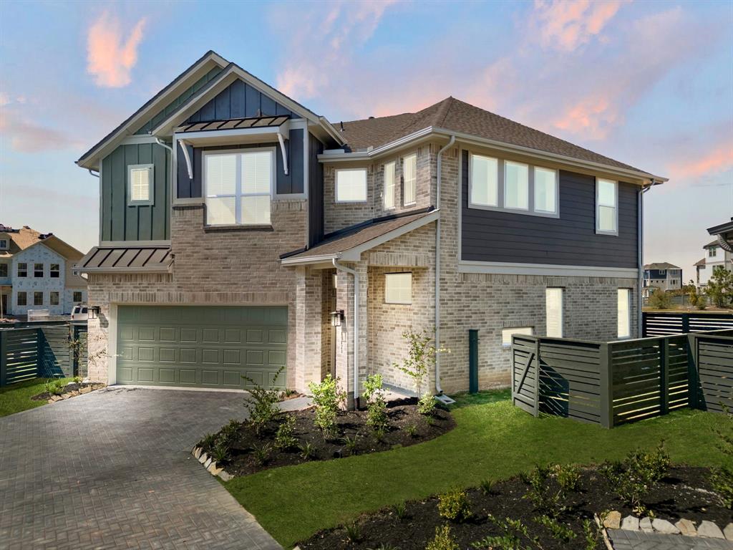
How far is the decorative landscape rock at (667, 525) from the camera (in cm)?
462.1
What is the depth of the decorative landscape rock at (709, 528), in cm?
455.5
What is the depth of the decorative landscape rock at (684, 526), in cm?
460.5
